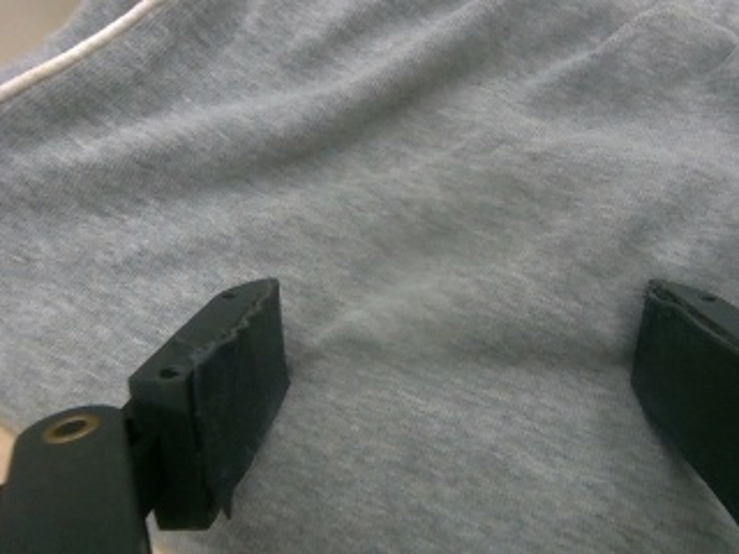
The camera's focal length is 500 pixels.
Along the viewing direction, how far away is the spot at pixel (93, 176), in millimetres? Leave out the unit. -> 134
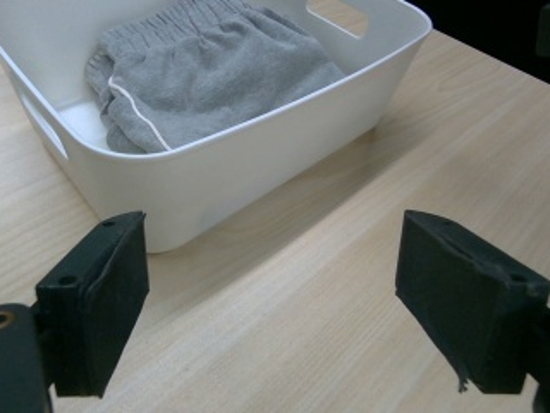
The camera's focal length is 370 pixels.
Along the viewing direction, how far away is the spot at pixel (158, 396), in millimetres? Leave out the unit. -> 184
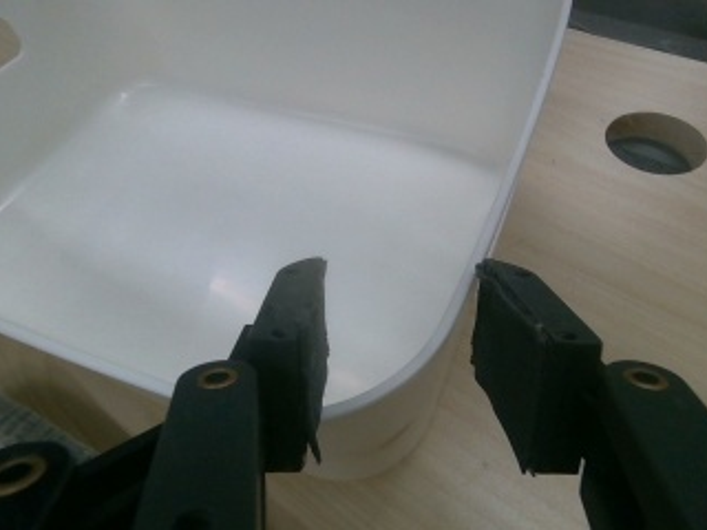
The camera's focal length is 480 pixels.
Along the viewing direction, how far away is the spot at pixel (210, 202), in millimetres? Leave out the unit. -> 254
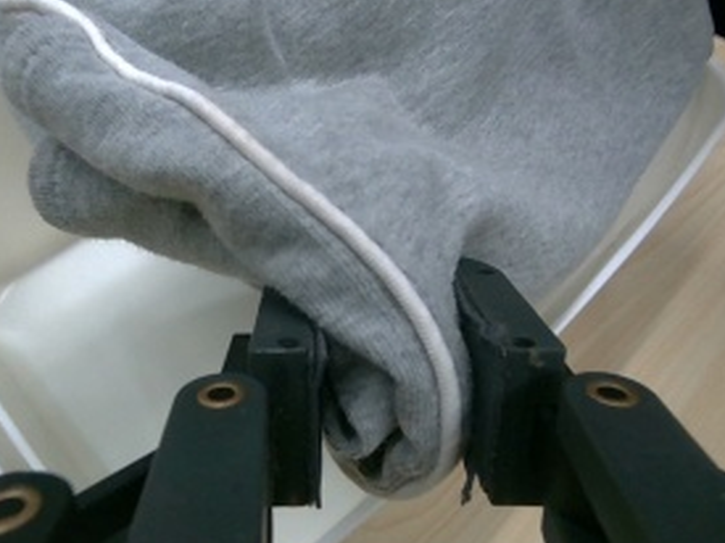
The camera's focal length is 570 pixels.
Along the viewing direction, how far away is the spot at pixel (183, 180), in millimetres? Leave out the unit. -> 79
